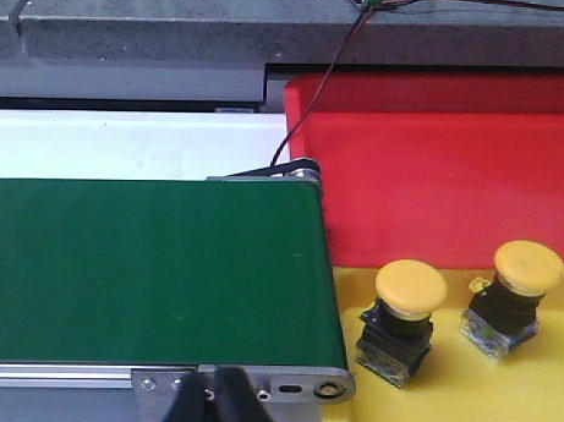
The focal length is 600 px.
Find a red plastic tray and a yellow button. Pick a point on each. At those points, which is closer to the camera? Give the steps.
Red plastic tray: at (447, 164), depth ≈ 53.5 cm
Yellow button: at (530, 268), depth ≈ 34.8 cm
Compare the depths: 34.8 < 53.5
Answer: yellow button
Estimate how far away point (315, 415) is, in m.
0.362
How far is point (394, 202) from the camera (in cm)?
50.1
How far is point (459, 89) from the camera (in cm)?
57.2
